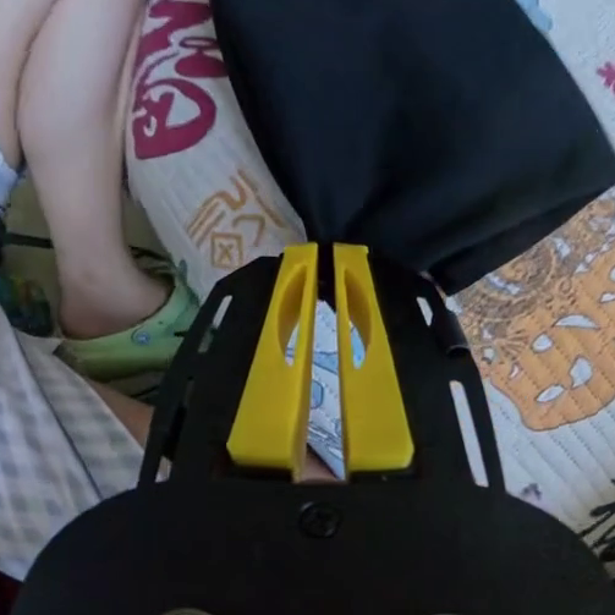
- Between the spot at x=71, y=338 and the spot at x=520, y=437, which is at greater depth?
- The spot at x=71, y=338.
- depth of the spot at x=509, y=132
- Approx. 155 mm.
- what is distance of the spot at x=452, y=258 to the camera
- Approx. 169 mm.
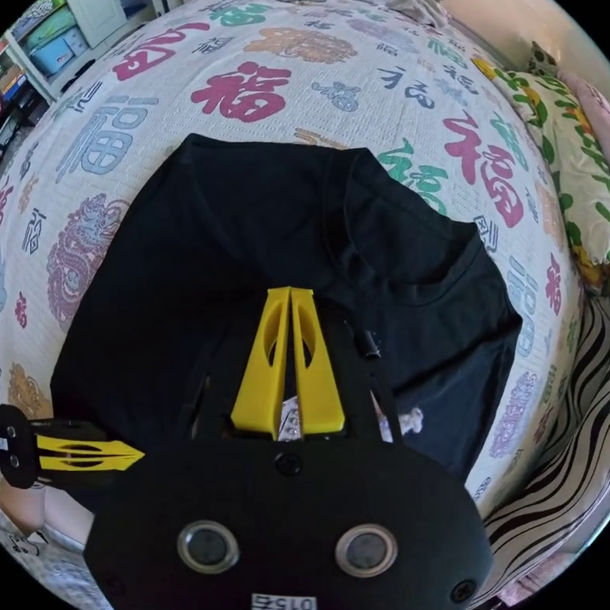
- depth of the spot at x=183, y=307
- Approx. 161 mm.
- what is distance of the spot at x=391, y=299 to the camera
- Approx. 182 mm.
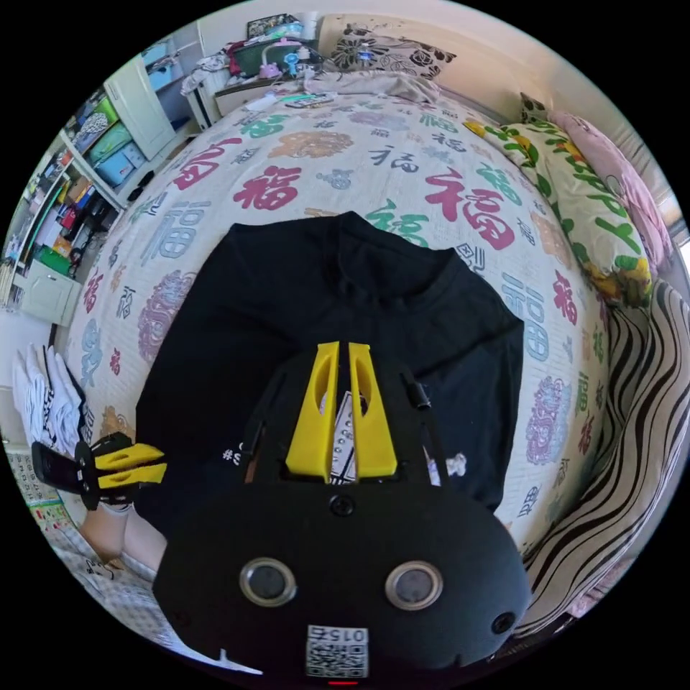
- depth of the spot at x=506, y=433
- Approx. 210 mm.
- what is distance of the spot at x=485, y=425 to the camera
- Approx. 211 mm.
